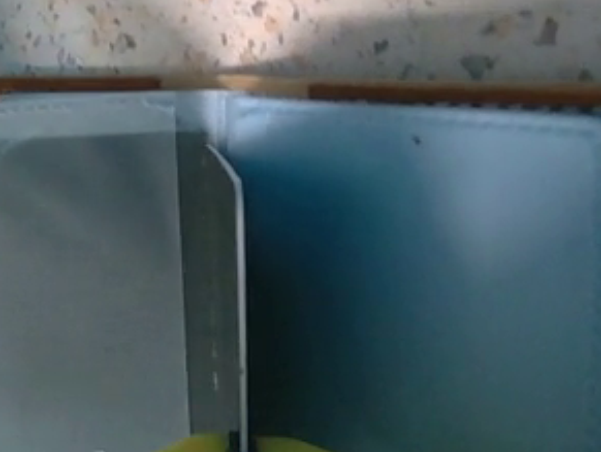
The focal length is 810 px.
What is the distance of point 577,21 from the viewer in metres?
0.096

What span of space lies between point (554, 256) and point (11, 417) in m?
0.076

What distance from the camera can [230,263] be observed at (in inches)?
4.34

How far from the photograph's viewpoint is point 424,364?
0.321ft

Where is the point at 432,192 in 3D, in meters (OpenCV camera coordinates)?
(0.015, -0.004, 0.093)

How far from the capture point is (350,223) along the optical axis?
4.02 inches

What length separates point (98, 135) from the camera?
11.4 cm

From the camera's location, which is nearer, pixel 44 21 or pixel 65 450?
pixel 65 450

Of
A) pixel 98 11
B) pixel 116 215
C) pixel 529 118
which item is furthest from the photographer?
pixel 98 11

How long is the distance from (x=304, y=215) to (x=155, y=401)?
37 mm

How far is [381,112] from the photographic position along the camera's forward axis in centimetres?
9.7

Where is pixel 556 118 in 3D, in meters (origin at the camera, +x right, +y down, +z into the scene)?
(0.026, -0.011, 0.083)

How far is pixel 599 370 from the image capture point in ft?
0.274

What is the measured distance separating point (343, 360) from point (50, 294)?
0.042m

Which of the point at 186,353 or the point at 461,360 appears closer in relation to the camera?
the point at 461,360

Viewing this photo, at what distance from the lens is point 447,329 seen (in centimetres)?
9.5

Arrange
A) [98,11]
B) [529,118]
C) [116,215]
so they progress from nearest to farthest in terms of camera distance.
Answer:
[529,118] < [116,215] < [98,11]

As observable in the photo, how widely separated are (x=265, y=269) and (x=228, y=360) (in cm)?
1.4

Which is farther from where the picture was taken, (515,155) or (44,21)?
(44,21)

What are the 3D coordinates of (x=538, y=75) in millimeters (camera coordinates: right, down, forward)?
(29, -18, 100)

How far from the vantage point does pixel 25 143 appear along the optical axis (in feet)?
0.358
